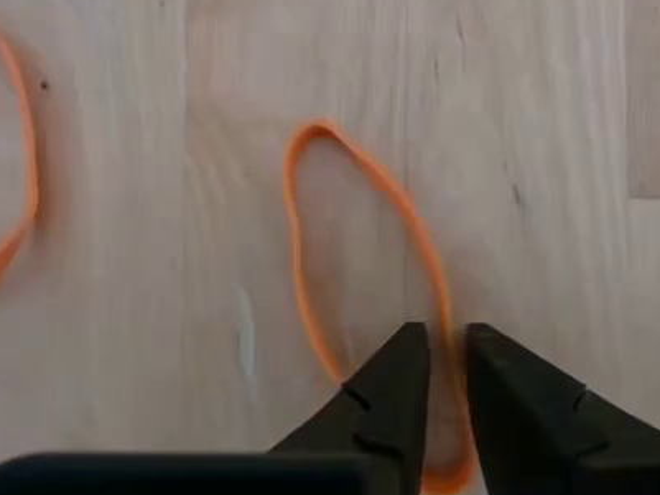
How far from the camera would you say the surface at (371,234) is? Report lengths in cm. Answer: approx. 10.4 centimetres
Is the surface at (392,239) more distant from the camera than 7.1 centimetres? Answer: yep
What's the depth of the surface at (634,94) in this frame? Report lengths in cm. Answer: approx. 9.8 centimetres
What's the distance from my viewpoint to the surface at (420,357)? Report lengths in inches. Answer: approx. 3.4 inches
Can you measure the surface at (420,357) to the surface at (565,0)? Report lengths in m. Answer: approx. 0.075 metres
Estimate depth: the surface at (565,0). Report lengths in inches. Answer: approx. 3.9 inches
